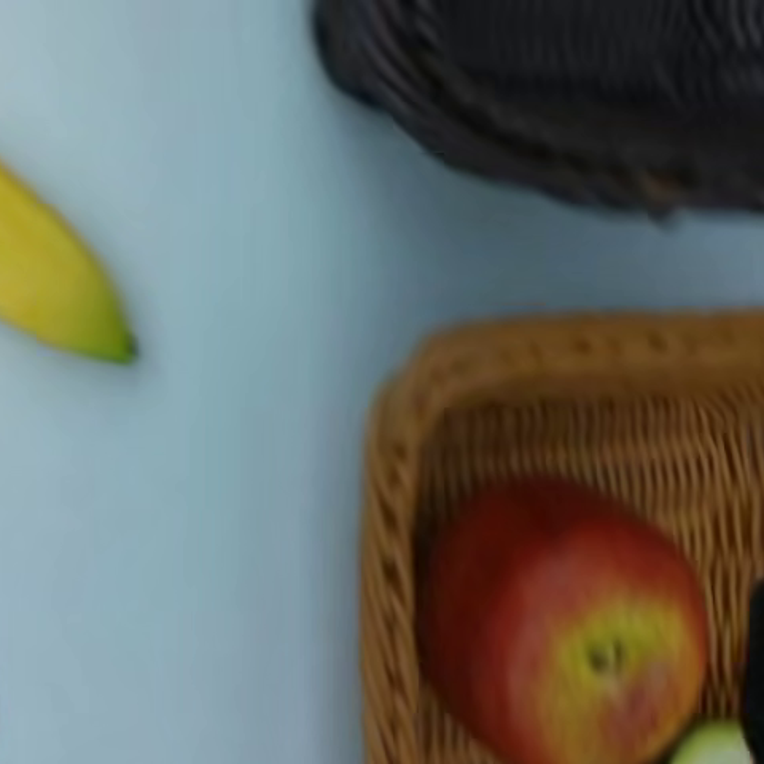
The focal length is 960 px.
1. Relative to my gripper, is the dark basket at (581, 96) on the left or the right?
right
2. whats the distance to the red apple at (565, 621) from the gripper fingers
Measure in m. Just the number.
0.146
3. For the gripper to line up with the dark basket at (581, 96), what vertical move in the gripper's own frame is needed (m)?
0.042 up
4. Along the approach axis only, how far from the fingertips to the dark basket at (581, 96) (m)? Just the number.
0.231
